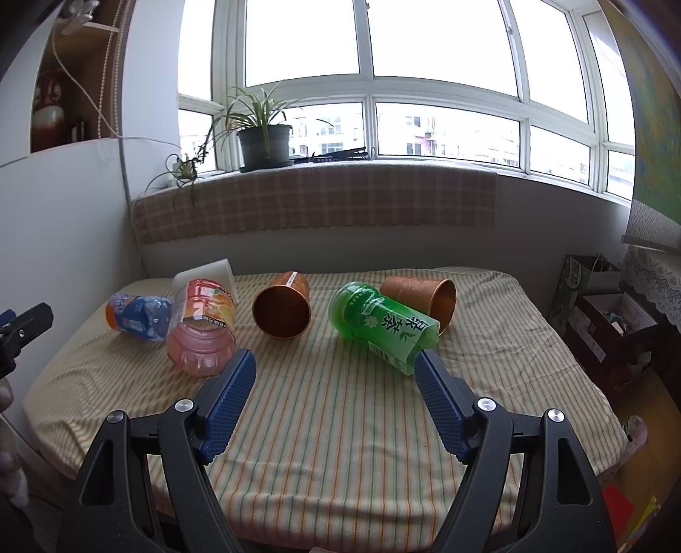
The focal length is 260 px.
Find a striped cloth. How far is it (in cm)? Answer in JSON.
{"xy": [336, 460], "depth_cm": 17.7}
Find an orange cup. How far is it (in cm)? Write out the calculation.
Location: (282, 314)
Endpoints: (252, 308), (309, 303)
Size in pixels = sqrt((309 - 252)^2 + (308 - 303)^2) = 57 px
Physical size ≈ 7.2 cm
Distance from the camera = focal length * physical size / size in pixels = 260 * 7.2 / 57 = 32.8 cm
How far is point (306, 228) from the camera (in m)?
0.557
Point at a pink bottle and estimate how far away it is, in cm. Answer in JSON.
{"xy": [202, 344], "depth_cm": 23.5}
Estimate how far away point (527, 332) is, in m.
0.283
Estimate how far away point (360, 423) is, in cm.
21.0
